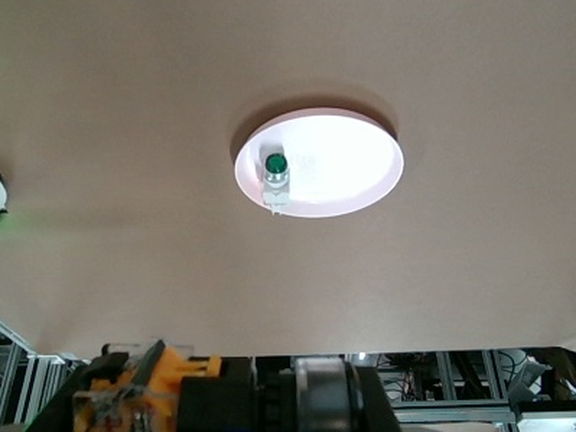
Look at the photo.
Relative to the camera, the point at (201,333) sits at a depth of 105cm.
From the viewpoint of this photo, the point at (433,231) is 75cm away.
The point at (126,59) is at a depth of 49cm.
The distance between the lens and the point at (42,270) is 83cm.
